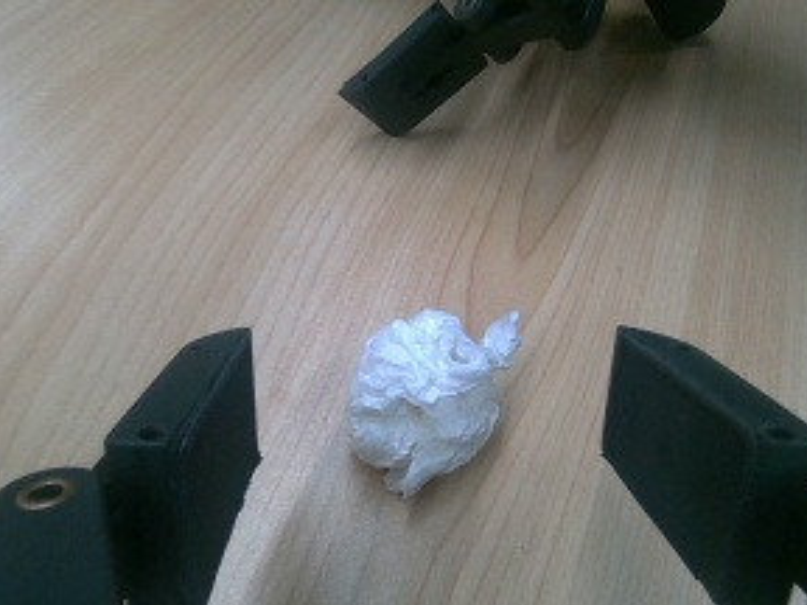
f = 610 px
the crumpled white paper ball est. width	33 millimeters
the crumpled white paper ball observed depth	116 millimeters
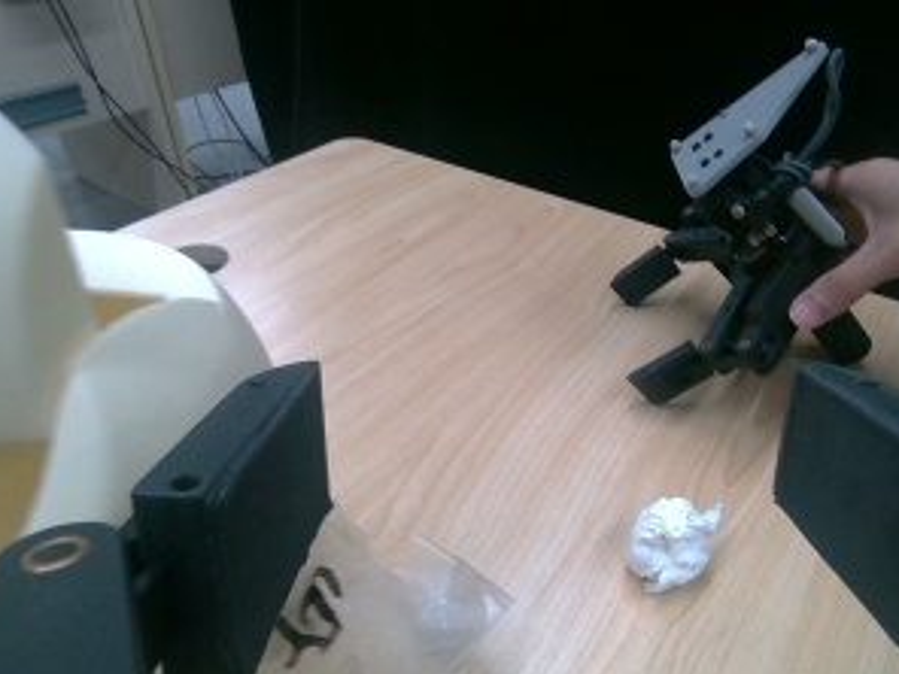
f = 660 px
the paper ball est. width	32 millimeters
the bin observed depth	91 millimeters
